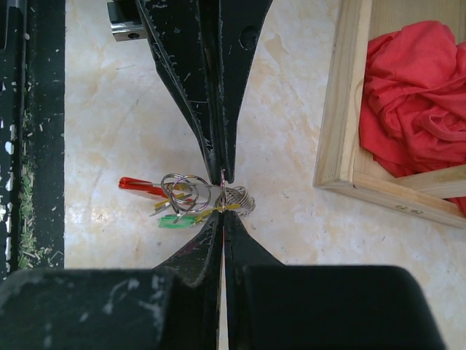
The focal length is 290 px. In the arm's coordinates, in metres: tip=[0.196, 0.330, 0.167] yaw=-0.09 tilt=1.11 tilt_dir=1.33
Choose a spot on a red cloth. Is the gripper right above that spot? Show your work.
Red cloth: at (413, 109)
Going straight down, the gripper lands at: (182, 227)
Gap right in the image ≈ 0.252 m
Gap up in the image ≈ 0.137 m
Image right, in the arm's axes = (cos(yaw), sin(yaw)) = (cos(-0.09), sin(-0.09)) = (0.996, -0.090)
Image up, in the arm's axes = (-sin(yaw), cos(yaw)) = (0.090, 0.996)
Move = gap right × image right + gap up × image up = 0.252 × (0.996, -0.090) + 0.137 × (0.090, 0.996) = (0.263, 0.114) m
Target = tip + move = (0.196, 0.330) + (0.263, 0.114) = (0.459, 0.444) m
Distance to move = √(0.263² + 0.114²) = 0.287 m
Lined up (within 0.02 m)? 0.287 ≥ 0.02, so no
